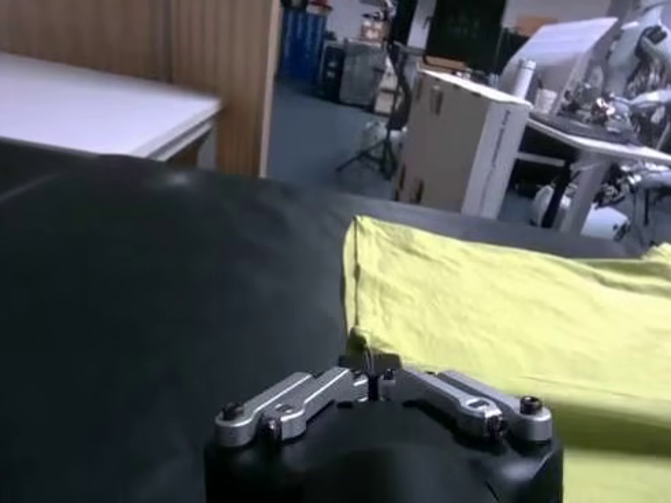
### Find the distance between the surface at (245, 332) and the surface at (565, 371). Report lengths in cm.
Looks like 22.1 cm.

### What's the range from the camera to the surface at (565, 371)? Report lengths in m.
It's roughly 0.305 m from the lens.

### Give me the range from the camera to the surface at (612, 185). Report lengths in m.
2.070 m, roughly.

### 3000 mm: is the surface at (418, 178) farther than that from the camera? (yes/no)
No

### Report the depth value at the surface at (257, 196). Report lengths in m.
I'd estimate 0.506 m.

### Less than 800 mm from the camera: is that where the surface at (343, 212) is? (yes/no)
Yes

